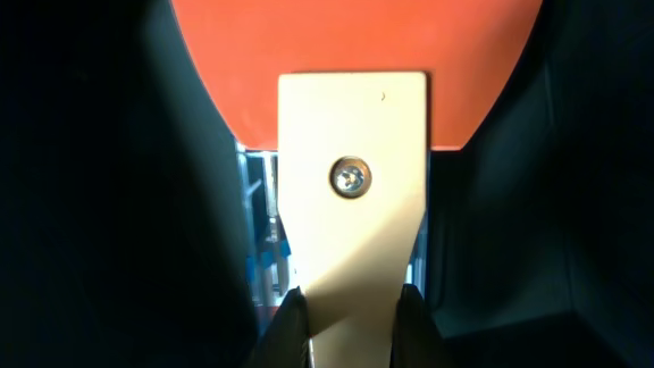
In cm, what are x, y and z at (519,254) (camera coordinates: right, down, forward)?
(8.6, 3.2, 16.4)

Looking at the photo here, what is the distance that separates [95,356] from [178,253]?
0.05 m

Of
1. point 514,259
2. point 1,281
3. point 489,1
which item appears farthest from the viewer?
point 514,259

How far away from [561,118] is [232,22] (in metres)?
0.13

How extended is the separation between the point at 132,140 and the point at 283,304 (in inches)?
4.11

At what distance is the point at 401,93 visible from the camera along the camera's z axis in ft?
0.27

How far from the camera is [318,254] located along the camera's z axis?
8.5cm

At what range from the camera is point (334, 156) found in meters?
0.09

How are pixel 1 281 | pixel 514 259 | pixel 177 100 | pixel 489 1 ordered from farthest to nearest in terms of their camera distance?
pixel 514 259 > pixel 177 100 > pixel 1 281 > pixel 489 1

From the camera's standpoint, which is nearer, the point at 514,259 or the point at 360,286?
the point at 360,286

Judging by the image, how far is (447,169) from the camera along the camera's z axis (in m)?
0.15

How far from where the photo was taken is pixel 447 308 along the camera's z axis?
172mm

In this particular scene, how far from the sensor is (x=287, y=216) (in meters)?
0.09

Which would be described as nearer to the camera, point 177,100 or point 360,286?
point 360,286

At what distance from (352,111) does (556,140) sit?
107 mm

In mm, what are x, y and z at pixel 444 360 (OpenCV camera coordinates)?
(20, 30, 63)

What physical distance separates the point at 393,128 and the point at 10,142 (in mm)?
118

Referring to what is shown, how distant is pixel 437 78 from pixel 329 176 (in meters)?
0.03

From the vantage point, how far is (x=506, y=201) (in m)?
0.16

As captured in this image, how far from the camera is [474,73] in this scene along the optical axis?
8.2 centimetres

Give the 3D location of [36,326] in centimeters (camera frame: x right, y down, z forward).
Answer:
(-8.8, 4.3, 11.0)

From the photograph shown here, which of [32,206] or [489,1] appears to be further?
[32,206]

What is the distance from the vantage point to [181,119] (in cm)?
14.7
